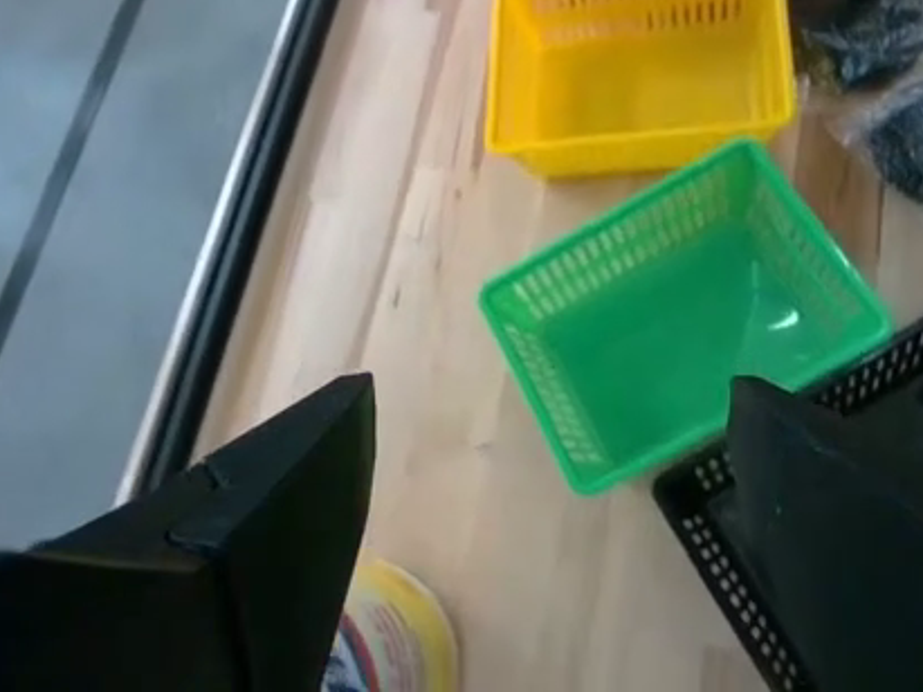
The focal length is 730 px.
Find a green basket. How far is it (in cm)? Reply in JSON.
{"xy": [688, 311], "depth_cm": 37.8}
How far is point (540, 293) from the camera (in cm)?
37.2
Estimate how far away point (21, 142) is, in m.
1.877
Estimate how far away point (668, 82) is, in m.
0.422
